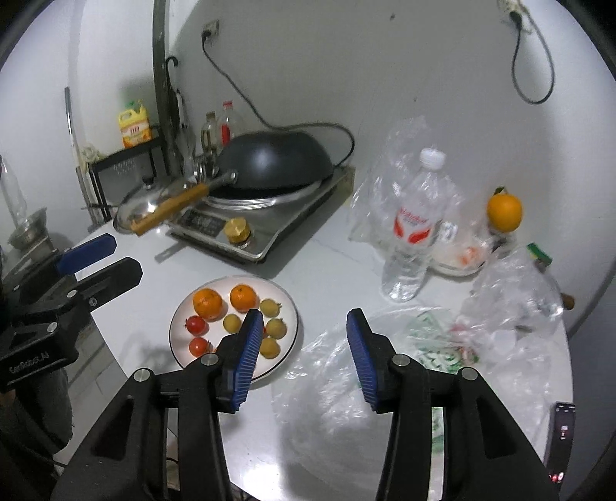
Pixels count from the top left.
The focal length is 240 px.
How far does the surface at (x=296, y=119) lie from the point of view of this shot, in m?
0.654 m
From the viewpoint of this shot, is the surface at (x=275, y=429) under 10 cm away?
No
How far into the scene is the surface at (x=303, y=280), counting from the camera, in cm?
39.7 cm
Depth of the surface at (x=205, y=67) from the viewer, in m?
0.673 m
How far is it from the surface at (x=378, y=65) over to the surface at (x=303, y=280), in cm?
56.0 cm
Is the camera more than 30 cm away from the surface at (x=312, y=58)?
Yes
